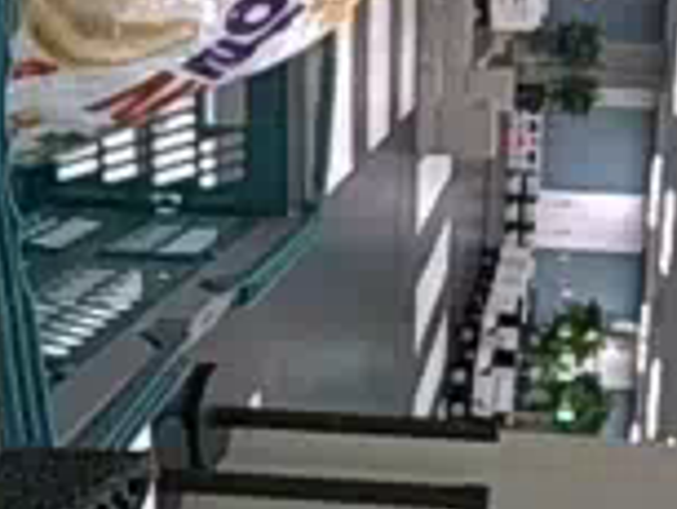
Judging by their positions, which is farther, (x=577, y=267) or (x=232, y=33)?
(x=577, y=267)

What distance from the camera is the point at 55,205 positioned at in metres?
0.546

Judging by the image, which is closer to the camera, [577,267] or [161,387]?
[161,387]

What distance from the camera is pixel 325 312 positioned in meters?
4.434

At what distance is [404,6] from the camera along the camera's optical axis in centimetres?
572.8

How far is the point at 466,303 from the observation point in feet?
32.224

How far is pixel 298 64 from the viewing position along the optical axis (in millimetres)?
496

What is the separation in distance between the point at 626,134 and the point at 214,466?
7414mm

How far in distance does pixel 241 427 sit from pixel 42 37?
8.950 feet

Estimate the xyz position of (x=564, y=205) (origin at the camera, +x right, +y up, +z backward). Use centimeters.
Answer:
(235.2, 50.2, -980.2)

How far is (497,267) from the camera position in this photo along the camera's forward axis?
984.8 cm

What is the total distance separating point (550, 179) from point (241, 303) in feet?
31.660

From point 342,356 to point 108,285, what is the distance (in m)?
4.531

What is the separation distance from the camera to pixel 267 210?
52.3 centimetres

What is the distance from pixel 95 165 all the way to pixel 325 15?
0.174 meters

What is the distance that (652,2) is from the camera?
916.3 centimetres

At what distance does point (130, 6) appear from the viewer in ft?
1.131

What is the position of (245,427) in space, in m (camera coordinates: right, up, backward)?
(-0.257, -0.504, -3.004)

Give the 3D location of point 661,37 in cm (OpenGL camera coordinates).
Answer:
(325.4, 219.1, -920.5)

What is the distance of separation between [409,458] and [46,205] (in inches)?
106.41

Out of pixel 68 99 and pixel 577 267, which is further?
pixel 577 267
